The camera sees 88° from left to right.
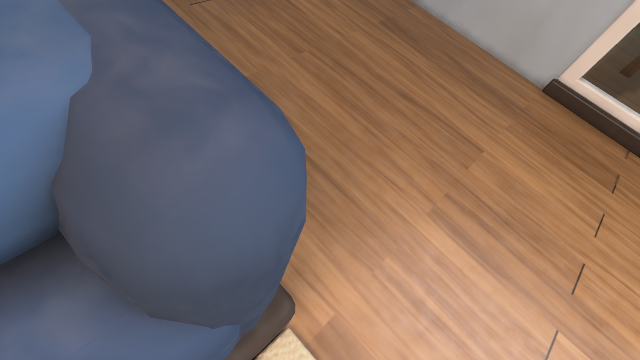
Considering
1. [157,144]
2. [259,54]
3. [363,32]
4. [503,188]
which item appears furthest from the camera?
[363,32]

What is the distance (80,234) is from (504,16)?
6.034ft

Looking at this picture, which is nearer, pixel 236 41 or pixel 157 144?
pixel 157 144

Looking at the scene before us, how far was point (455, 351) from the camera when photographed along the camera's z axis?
78.7cm

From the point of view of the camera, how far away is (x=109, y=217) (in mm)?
203

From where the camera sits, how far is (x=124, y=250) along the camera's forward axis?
20.4 cm

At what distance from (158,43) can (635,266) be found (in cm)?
145.7

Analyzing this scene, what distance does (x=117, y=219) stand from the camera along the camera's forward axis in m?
0.20

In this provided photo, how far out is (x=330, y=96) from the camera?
1.20 m

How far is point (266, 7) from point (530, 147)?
1.23 metres

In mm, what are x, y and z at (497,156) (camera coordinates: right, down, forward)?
(654, -87, 1225)

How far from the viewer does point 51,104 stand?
0.21 metres

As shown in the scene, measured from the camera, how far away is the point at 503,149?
125.6 cm

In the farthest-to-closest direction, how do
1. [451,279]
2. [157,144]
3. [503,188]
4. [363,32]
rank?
[363,32]
[503,188]
[451,279]
[157,144]

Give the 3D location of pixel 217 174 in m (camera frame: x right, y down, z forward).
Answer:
(-0.064, -0.003, 0.208)

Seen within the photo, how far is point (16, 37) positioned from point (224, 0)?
1.37m

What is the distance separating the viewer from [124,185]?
199mm

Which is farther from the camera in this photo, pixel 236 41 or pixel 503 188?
pixel 236 41

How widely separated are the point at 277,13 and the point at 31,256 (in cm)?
139.5

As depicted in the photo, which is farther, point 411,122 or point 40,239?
point 411,122

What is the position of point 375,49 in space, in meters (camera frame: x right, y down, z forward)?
(0.241, -0.567, 1.443)

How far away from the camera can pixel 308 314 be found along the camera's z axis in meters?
0.76

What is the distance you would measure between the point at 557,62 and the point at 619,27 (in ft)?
0.76
